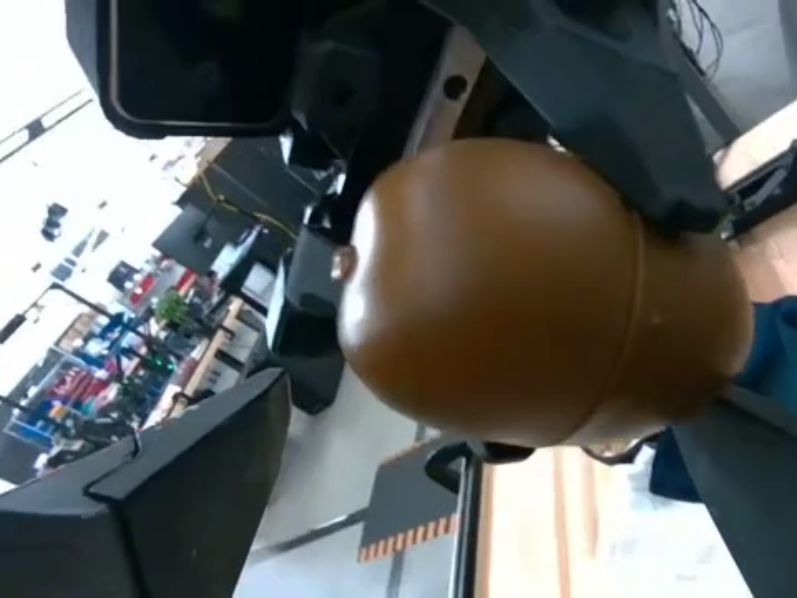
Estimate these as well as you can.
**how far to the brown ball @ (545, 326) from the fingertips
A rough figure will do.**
0.05 m

